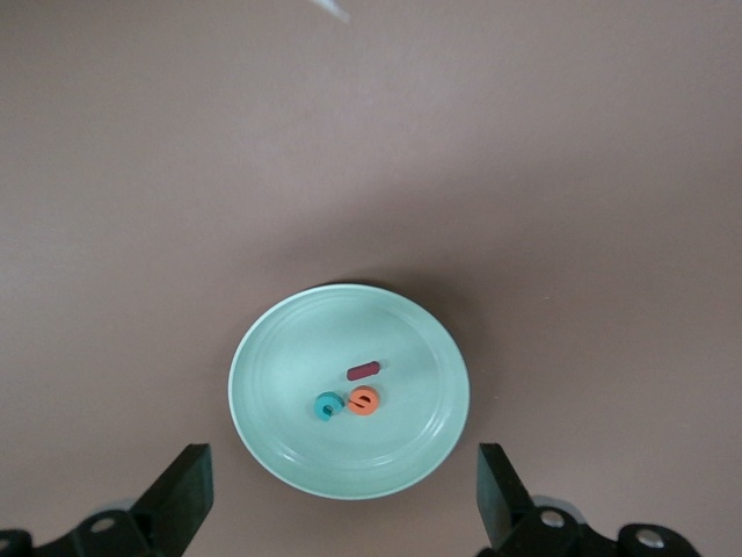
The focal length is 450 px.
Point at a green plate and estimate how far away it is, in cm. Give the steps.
Location: (261, 400)
Endpoints: (228, 392), (468, 392)
Apparent size = 468 - 228 = 240 px
True size: about 19.5 cm
Distance = focal length * true size / apparent size = 450 * 19.5 / 240 = 36.6 cm
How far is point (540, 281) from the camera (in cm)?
36.4
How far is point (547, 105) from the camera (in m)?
0.328
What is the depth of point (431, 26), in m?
0.314
